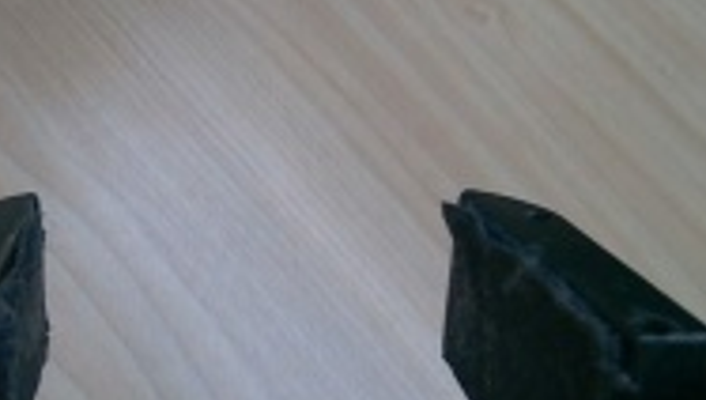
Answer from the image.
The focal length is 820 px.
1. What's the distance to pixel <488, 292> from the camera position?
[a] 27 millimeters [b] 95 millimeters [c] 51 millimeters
[b] 95 millimeters
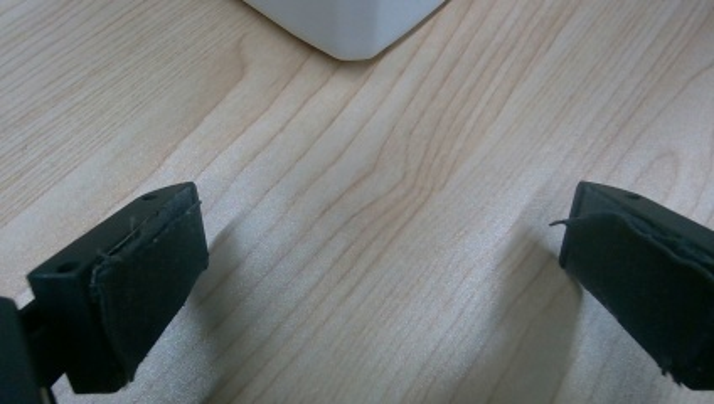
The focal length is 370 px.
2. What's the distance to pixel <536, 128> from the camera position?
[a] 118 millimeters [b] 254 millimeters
[a] 118 millimeters
